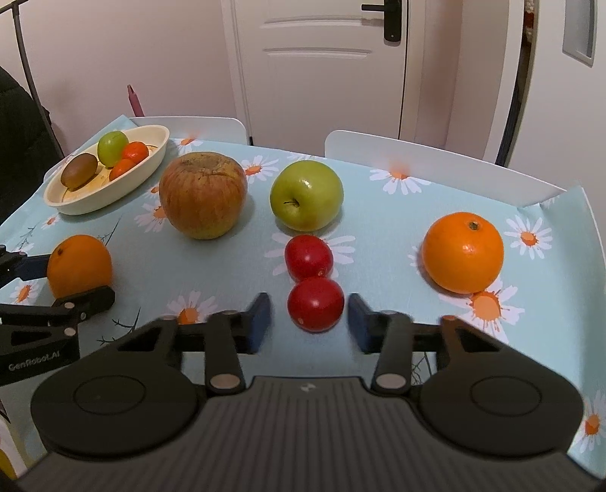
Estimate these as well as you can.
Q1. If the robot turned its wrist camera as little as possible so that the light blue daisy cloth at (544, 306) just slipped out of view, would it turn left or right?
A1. left

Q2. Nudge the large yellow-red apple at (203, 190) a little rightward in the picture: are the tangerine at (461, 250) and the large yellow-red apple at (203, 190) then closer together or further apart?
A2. closer together

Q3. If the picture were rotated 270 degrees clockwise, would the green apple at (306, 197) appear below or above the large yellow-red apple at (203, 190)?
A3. above

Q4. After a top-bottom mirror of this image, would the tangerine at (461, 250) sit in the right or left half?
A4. right

